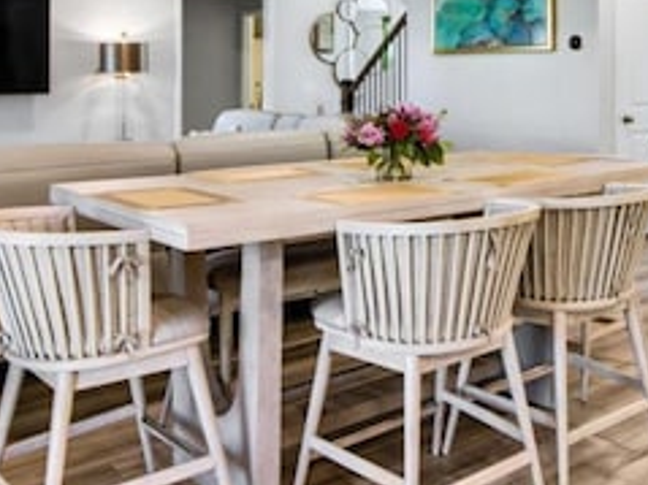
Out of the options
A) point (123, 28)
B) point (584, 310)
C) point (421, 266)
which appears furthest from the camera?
point (123, 28)

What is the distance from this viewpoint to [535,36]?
551 cm

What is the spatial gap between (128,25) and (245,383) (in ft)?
20.8

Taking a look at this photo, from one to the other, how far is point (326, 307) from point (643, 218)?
949 mm

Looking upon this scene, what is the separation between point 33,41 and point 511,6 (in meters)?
4.13

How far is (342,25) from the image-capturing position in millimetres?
8798

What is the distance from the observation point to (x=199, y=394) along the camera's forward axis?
7.41ft

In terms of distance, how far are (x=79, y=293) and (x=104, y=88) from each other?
20.7 ft

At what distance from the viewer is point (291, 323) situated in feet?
12.4

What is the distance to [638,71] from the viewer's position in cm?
555

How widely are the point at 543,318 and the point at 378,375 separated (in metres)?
1.14

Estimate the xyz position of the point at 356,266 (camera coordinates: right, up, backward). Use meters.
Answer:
(0.09, -0.05, -2.09)

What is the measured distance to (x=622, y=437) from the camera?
273 cm

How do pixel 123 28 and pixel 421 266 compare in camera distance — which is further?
pixel 123 28

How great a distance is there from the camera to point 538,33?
5486 mm

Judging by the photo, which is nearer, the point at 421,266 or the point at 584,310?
the point at 421,266

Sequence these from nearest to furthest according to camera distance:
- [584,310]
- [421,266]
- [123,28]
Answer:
[421,266] < [584,310] < [123,28]

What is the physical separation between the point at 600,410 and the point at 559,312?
2.47ft

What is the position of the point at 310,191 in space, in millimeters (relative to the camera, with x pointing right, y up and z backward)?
(-29, 162, -2566)

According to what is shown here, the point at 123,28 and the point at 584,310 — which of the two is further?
the point at 123,28

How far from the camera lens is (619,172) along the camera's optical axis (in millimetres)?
2897

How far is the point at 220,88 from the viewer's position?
10.2 m

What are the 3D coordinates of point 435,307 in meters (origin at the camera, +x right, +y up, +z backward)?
(0.28, -0.15, -2.06)
